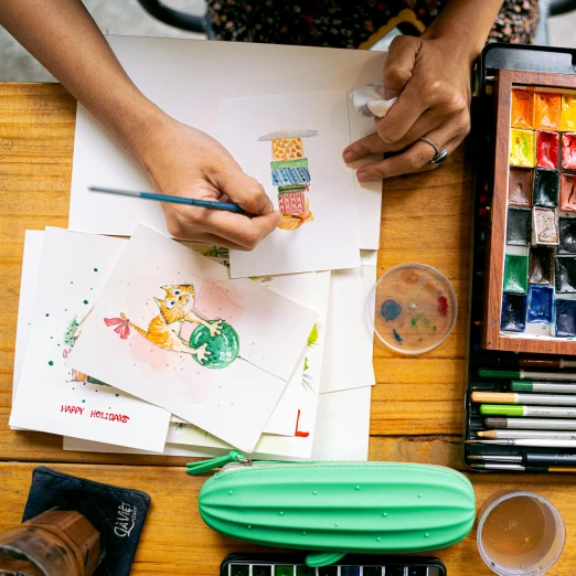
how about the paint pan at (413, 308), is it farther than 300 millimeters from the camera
yep
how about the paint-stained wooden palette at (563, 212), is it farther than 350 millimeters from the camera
yep
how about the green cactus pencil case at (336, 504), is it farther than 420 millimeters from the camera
yep
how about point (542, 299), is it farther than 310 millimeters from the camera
yep
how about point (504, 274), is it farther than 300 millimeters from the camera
yep
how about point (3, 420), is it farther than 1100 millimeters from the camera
nope
